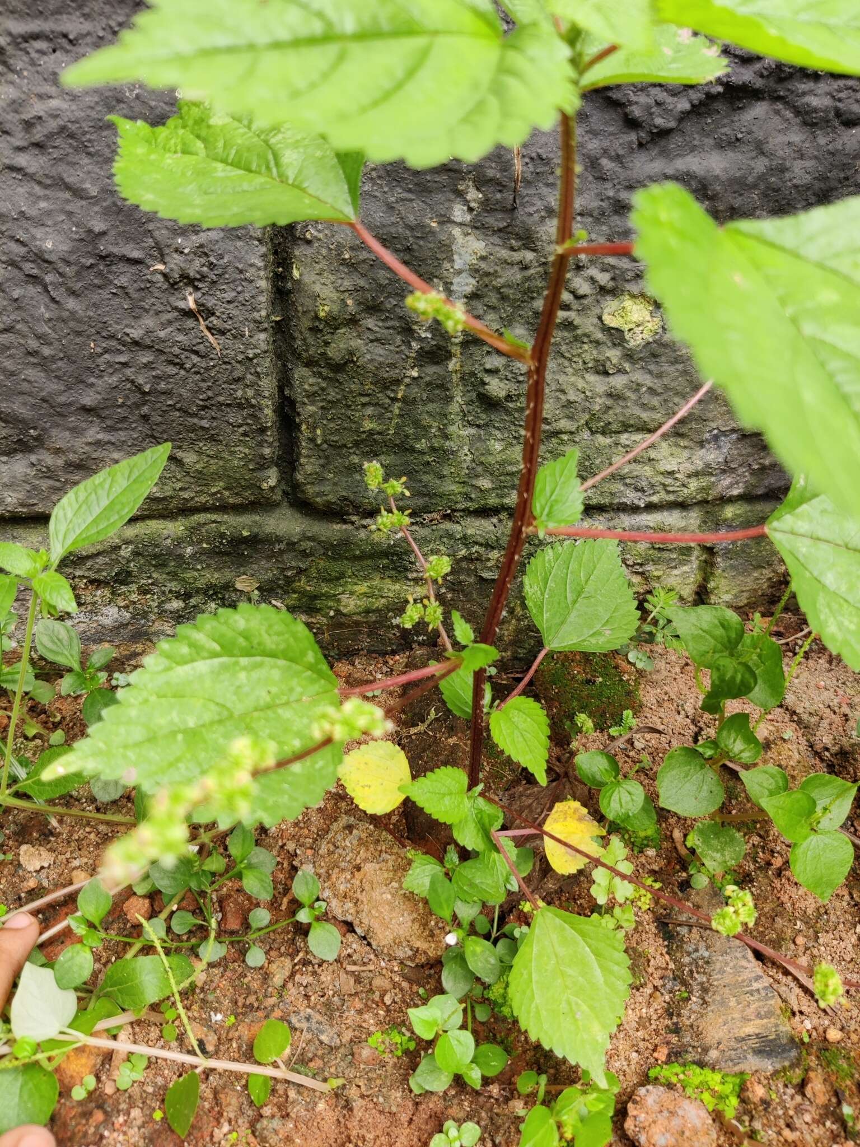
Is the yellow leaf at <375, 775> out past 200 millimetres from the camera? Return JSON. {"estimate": true}
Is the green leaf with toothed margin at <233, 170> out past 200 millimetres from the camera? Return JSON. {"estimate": true}
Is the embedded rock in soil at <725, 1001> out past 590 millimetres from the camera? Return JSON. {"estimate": false}
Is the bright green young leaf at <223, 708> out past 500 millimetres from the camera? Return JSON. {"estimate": false}
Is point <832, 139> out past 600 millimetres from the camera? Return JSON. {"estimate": false}
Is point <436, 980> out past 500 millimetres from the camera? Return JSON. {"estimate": false}
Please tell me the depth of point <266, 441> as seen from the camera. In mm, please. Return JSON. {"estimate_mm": 381}
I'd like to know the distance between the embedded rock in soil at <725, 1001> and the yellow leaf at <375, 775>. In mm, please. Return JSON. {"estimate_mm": 166}
